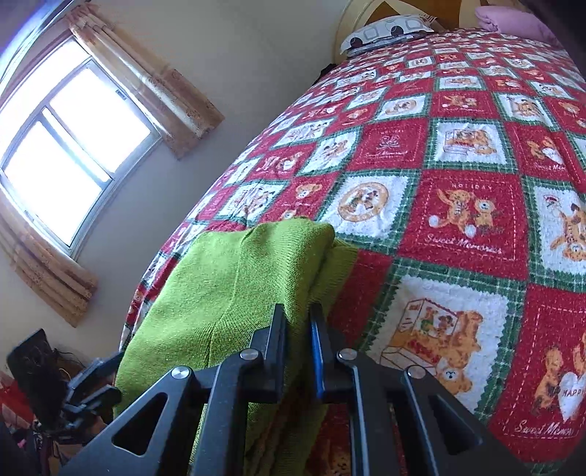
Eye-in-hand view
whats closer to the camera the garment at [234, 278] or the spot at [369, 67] garment at [234, 278]
